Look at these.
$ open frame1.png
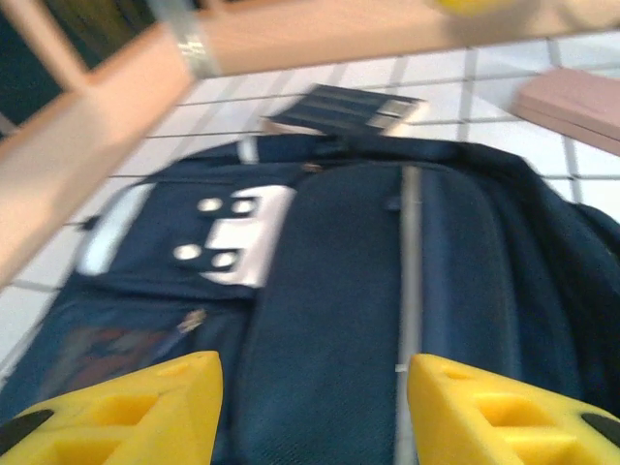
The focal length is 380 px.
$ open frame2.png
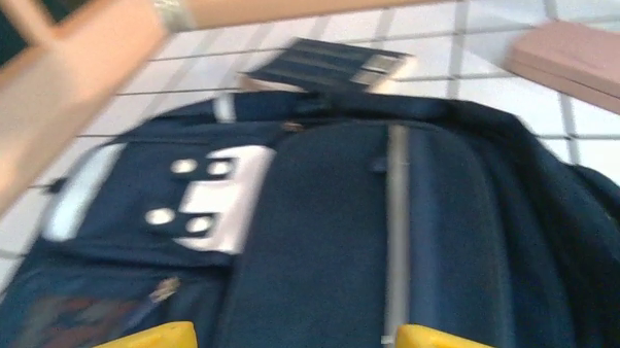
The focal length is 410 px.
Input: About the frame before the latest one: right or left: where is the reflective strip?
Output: left
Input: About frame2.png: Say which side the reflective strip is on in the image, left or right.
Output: left
